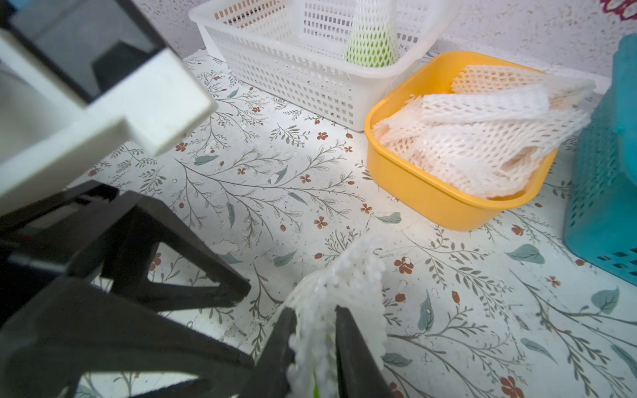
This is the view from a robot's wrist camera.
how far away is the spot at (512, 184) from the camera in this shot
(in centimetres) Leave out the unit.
19
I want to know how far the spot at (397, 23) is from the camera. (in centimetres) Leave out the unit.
40
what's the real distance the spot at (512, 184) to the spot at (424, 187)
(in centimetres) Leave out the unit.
7
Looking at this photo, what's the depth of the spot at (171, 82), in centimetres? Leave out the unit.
7
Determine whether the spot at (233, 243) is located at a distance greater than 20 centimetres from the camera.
Yes
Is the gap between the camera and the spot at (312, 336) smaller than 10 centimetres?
Yes
